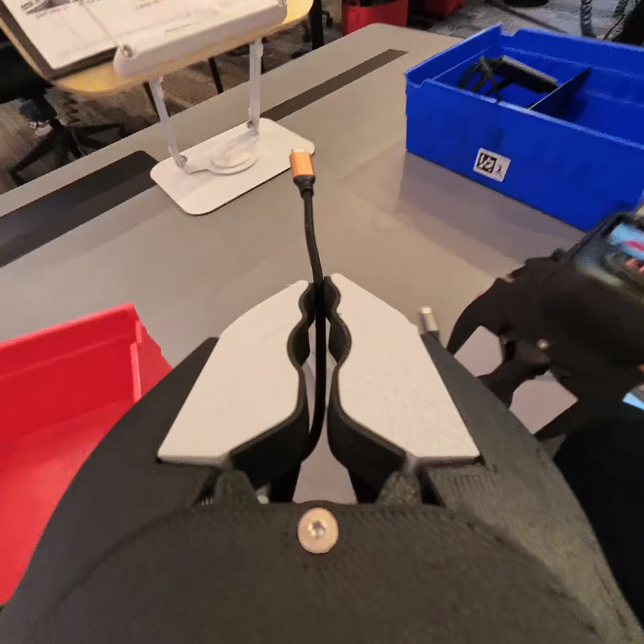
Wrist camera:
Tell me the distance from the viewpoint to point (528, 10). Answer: 261.6 cm
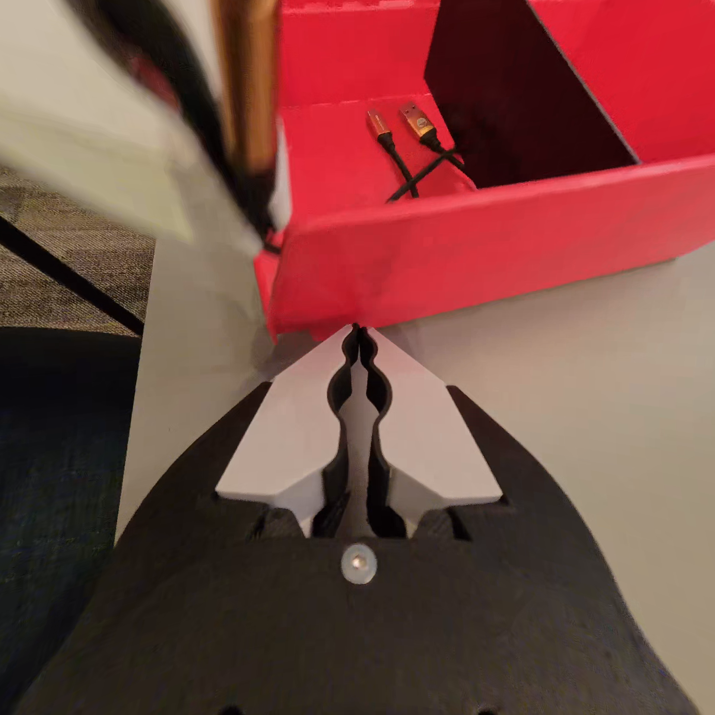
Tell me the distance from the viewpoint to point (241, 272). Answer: 17.8 cm
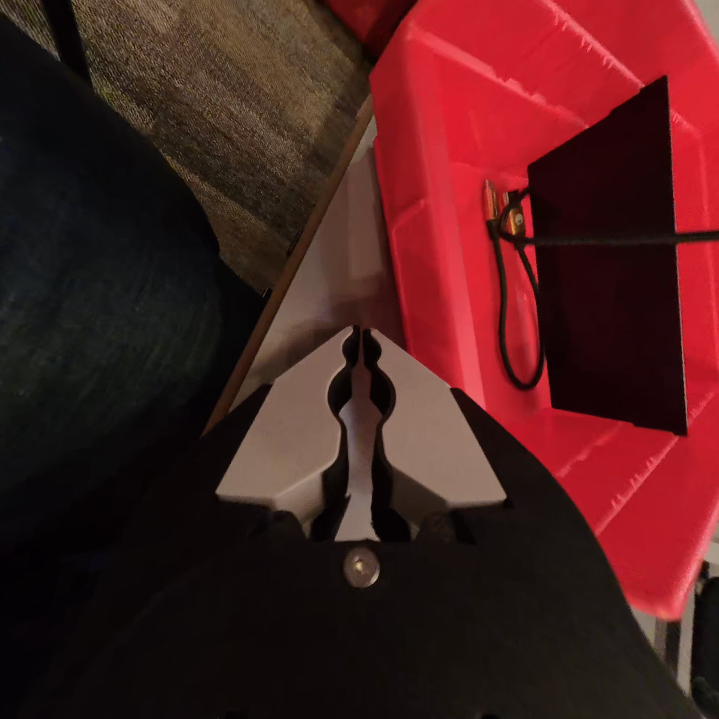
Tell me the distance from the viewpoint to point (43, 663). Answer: 12.8 cm
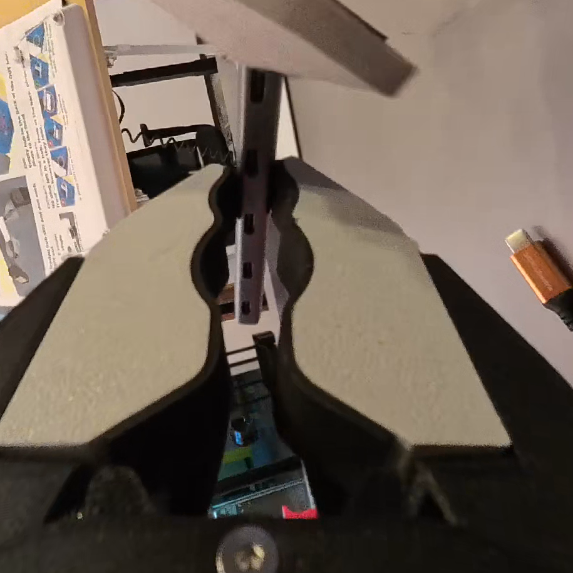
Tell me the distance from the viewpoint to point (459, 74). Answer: 20.6 cm
